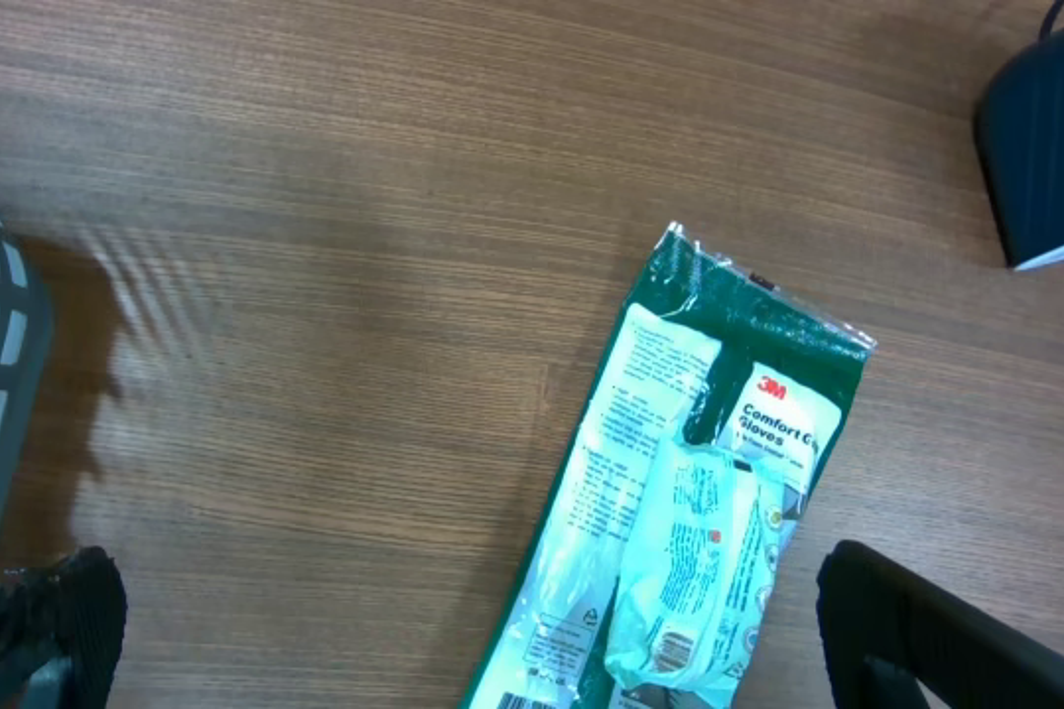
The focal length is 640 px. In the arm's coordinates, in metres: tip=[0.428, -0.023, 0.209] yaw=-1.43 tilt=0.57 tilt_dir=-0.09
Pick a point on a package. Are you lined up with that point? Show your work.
Package: at (724, 357)
Spot straight below the gripper: (418, 470)
Error right in the image ≈ 0.154 m
Error up in the image ≈ 0.057 m
Image right, in the arm's axes = (cos(yaw), sin(yaw)) = (cos(-1.43), sin(-1.43)) = (0.140, -0.990)
Image up, in the arm's axes = (-sin(yaw), cos(yaw)) = (0.990, 0.140)
Move = error right × image right + error up × image up = 0.154 × (0.140, -0.990) + 0.057 × (0.990, 0.140) = (0.078, -0.144) m
Goal = tip + move = (0.428, -0.023) + (0.078, -0.144) = (0.506, -0.167) m
Length of the move = √(0.078² + (-0.144)²) = 0.164 m
Lined up (within 0.02 m)? 0.164 ≥ 0.02, so no
